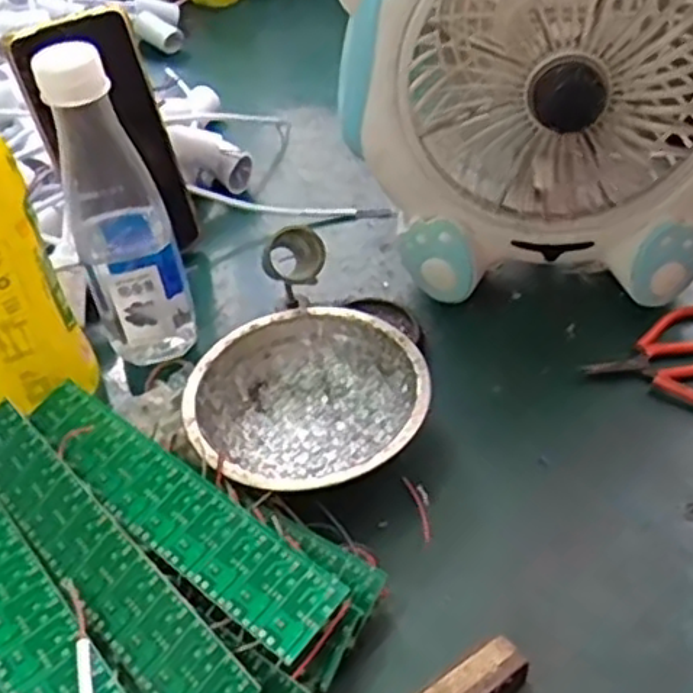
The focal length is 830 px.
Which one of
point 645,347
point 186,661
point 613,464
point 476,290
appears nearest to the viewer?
point 186,661

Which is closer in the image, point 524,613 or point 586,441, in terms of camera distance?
point 524,613

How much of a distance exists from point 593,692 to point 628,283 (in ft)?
0.85

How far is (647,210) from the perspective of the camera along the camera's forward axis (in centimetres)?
49.4

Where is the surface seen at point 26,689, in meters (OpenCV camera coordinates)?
(-0.129, 0.138, 0.349)

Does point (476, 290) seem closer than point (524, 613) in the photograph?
No

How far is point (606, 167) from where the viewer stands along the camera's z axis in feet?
1.58

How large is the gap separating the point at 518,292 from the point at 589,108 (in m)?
0.14

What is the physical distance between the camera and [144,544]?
38.7cm

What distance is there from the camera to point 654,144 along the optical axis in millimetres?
478

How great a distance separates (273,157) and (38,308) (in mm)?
313

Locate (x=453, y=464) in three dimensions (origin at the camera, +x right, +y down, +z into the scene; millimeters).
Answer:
(58, 64, 449)

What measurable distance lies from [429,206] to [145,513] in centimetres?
24.6

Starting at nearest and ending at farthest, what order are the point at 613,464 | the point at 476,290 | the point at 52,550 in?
the point at 52,550
the point at 613,464
the point at 476,290

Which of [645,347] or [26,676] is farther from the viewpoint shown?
[645,347]

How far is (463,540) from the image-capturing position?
41.6 cm

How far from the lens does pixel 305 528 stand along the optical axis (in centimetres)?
40.2

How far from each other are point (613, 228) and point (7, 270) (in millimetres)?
346

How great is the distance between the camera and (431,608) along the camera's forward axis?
391 mm

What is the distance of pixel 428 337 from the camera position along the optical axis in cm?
52.3

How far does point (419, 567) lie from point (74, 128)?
0.930 ft

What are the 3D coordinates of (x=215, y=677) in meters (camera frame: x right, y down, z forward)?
(-0.052, 0.133, 0.342)

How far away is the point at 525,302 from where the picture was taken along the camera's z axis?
0.54 metres
